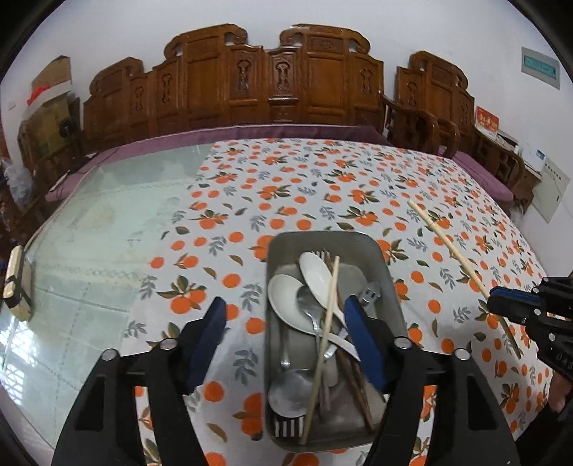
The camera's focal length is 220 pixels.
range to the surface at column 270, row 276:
9 inches
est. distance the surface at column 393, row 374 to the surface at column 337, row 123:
51 inches
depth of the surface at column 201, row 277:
10 inches
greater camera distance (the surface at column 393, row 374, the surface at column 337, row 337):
the surface at column 337, row 337
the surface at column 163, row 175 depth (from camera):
18 inches
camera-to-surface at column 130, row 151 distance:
38 inches
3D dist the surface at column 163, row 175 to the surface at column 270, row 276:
17 inches
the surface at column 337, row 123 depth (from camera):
43 inches
